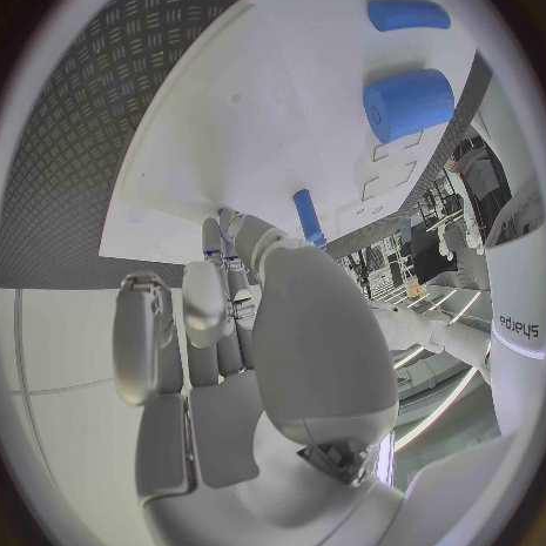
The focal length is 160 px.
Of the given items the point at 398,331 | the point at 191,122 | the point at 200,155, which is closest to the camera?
the point at 191,122

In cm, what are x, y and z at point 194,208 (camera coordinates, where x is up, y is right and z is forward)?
(4.7, -7.1, 12.8)

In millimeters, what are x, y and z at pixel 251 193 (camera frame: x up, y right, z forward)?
(59, -19, 137)

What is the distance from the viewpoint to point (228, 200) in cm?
13.5

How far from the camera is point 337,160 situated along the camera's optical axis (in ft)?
0.41

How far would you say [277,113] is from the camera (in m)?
0.08

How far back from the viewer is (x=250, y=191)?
5.32 inches

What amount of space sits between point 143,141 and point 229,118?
0.165 feet

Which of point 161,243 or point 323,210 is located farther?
point 323,210

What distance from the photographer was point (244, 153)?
3.81 inches

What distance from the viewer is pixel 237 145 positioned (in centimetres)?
8.9

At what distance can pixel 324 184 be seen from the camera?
0.15 m

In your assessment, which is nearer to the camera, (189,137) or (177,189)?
(189,137)

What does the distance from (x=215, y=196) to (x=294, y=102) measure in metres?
0.09

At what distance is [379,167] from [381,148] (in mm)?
24

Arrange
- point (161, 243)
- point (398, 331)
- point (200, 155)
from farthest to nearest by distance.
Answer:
point (398, 331) → point (161, 243) → point (200, 155)

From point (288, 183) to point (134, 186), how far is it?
12.8 centimetres

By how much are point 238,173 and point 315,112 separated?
2.59 inches

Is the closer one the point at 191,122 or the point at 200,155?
the point at 191,122

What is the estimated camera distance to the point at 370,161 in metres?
0.12

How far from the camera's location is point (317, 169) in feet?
0.43

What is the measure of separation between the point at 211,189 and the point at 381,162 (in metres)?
0.16

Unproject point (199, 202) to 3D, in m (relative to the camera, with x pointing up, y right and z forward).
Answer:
(0.049, -0.064, 0.124)
